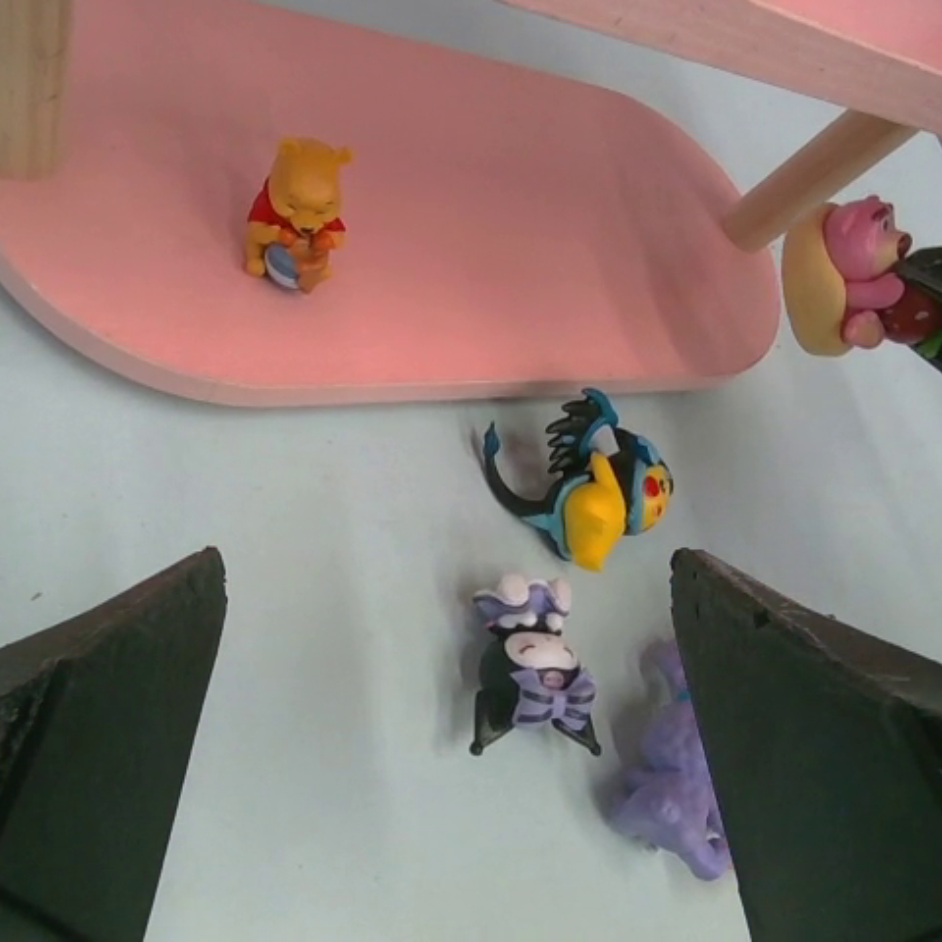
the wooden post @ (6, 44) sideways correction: Left by 11.2 cm.
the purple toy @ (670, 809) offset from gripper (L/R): Right by 7.6 cm.
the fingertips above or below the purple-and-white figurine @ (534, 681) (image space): Above.
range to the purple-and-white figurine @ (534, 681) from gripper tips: 12.2 cm.
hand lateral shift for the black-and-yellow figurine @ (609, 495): Right by 6.4 cm.
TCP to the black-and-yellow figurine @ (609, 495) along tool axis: 10.4 cm.
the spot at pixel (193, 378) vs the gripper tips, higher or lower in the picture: Higher.
